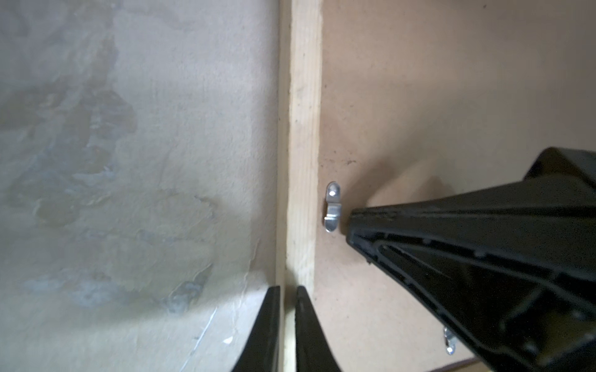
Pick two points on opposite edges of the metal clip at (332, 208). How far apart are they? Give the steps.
Physical span ≈ 2.7 cm
Edge pixels: (331, 231), (334, 181)
Span in pixels = √((334 - 331)² + (231 - 181)²) = 50 px
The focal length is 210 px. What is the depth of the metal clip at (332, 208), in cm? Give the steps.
Depth = focal length × physical span / span in pixels = 210 × 2.7 / 50 = 11.3 cm
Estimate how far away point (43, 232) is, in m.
0.086
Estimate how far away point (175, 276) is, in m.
0.102
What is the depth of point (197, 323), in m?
0.107
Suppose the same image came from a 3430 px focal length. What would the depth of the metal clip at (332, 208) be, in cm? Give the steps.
Depth = focal length × physical span / span in pixels = 3430 × 2.7 / 50 = 185.2 cm
